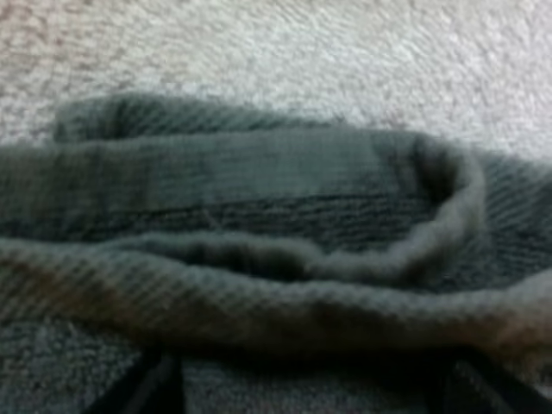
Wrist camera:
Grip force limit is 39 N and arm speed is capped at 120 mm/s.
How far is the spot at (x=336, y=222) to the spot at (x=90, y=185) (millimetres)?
roughly 47 mm
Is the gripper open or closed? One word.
Open
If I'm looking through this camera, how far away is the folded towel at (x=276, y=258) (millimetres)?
roughly 98 mm
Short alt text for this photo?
Blurry close-up of bunched grey-green cloth
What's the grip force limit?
39 N
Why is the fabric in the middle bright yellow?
It isn't; it's dark grey-green.
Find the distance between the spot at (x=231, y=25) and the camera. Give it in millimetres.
roughly 116 mm
